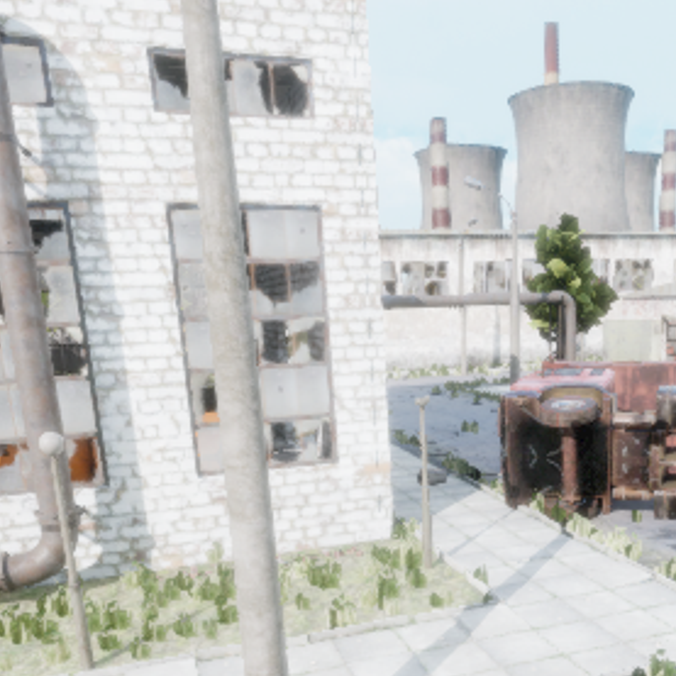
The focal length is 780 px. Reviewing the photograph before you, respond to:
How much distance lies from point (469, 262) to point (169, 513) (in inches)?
1876

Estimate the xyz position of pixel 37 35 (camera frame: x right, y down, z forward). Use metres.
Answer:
(-4.79, -4.73, 15.27)

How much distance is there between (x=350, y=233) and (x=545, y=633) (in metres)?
8.87

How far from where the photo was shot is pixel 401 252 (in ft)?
195

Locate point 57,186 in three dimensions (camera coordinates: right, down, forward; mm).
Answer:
(-4721, -2390, 15330)

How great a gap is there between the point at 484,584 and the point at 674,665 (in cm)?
433

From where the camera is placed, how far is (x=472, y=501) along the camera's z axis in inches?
771

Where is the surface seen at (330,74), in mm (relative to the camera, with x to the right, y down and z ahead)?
(13, -4732, 16356)

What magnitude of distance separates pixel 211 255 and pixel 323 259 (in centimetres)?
933

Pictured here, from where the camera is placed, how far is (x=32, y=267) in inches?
558

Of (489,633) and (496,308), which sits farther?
(496,308)

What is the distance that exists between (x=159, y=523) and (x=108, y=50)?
8.41 m

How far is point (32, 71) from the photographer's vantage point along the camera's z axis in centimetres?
2540

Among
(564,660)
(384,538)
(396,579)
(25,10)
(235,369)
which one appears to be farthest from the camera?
(384,538)

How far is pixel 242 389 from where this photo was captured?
7263mm

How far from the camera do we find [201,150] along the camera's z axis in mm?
7255

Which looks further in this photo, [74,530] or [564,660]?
[74,530]

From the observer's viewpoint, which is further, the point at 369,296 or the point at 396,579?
the point at 369,296

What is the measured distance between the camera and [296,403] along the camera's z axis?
28.7m

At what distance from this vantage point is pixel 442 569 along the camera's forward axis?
568 inches

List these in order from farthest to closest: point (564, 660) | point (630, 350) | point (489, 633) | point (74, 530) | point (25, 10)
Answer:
1. point (630, 350)
2. point (25, 10)
3. point (74, 530)
4. point (489, 633)
5. point (564, 660)

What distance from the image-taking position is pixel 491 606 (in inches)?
478

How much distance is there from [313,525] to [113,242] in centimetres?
656
